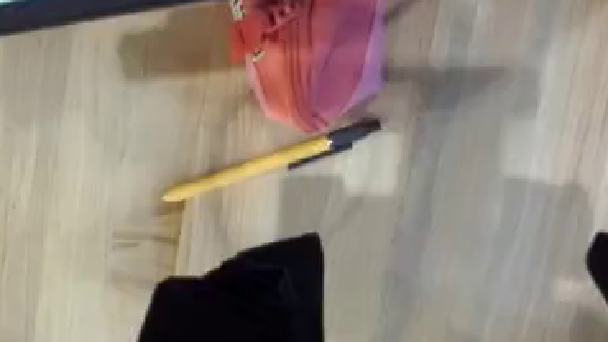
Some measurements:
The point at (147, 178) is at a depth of 39.7 centimetres.
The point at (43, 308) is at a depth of 41.0 centimetres.
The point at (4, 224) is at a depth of 41.0 centimetres.
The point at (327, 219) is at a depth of 38.4 centimetres.
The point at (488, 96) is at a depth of 36.9 centimetres.
